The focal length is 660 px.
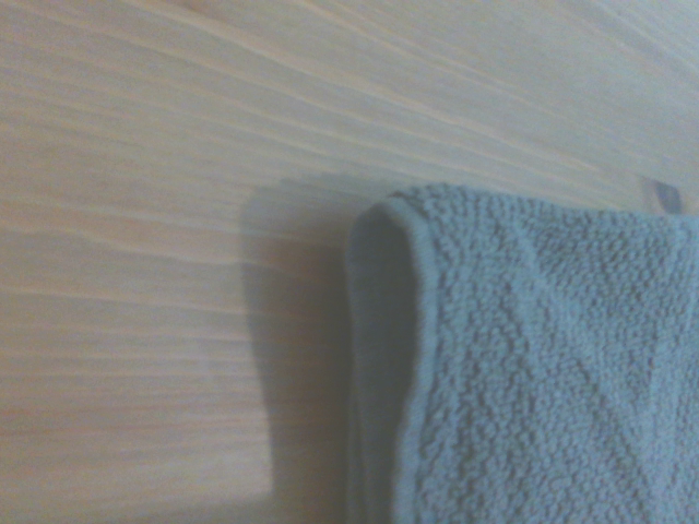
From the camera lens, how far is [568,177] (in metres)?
0.235

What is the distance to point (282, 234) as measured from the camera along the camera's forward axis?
6.02 inches

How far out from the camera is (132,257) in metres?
0.130

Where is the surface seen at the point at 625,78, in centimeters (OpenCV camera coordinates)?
(11.3, -7.8, 27.1)

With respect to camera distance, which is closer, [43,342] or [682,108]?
[43,342]

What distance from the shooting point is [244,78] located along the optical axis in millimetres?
151

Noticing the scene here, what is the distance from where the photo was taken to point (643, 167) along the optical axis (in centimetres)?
27.3

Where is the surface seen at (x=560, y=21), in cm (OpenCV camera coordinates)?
(7.9, -9.1, 24.5)

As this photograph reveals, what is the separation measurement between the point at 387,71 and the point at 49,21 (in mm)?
88

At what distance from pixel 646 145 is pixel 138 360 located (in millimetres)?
232

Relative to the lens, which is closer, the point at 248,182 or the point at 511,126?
the point at 248,182

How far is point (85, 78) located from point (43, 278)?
4.0 centimetres

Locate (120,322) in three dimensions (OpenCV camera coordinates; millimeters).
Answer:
(-43, 10, 127)

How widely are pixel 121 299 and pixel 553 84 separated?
0.174 meters

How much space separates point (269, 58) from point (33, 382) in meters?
0.088

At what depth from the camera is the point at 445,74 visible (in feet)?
0.647

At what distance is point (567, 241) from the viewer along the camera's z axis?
192mm

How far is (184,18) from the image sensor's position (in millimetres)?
143

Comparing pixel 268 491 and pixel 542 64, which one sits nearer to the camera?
pixel 268 491

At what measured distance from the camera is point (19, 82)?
0.392 ft

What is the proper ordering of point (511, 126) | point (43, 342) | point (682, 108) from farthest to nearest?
point (682, 108) → point (511, 126) → point (43, 342)

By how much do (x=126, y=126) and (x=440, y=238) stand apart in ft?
0.230

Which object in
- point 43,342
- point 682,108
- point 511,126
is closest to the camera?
point 43,342
